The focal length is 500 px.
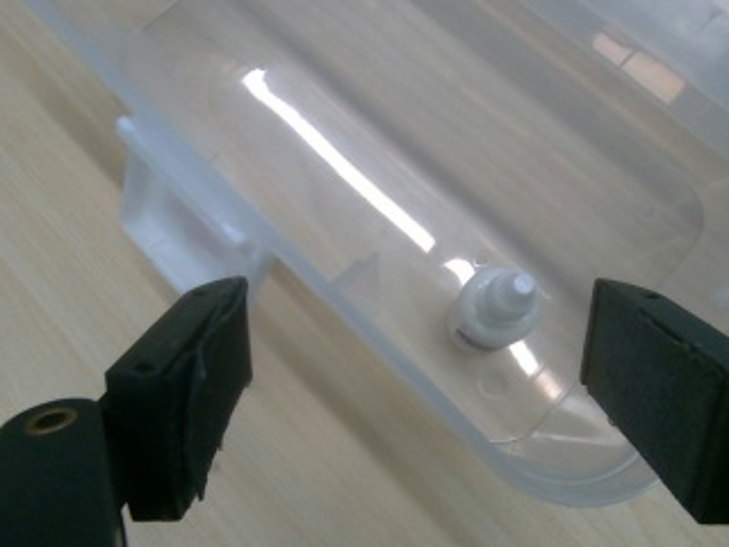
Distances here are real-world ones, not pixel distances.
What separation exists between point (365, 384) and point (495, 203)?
11.4 cm

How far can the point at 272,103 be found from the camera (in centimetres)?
27.4

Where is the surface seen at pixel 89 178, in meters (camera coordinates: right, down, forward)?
(-0.148, -0.051, 0.267)

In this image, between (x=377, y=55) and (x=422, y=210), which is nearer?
(x=422, y=210)

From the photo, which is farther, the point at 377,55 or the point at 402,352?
the point at 377,55

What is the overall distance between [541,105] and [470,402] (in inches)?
6.47

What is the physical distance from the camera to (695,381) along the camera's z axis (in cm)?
7.0

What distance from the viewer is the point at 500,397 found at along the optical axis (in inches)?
9.17

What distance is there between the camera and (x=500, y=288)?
16.7cm

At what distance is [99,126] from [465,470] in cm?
26.4

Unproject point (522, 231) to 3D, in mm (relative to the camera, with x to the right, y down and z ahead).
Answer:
(81, -22, 253)

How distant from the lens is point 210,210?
0.15 meters

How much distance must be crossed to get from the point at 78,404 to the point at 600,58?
0.30 m

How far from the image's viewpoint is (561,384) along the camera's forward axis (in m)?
0.23

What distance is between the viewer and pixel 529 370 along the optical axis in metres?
0.24

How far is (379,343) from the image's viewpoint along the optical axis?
0.786 ft

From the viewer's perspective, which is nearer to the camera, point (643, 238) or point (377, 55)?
point (643, 238)

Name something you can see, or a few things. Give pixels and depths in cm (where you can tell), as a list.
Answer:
- clear plastic box [367, 149]
- small white bottle [493, 311]: 17.6 cm
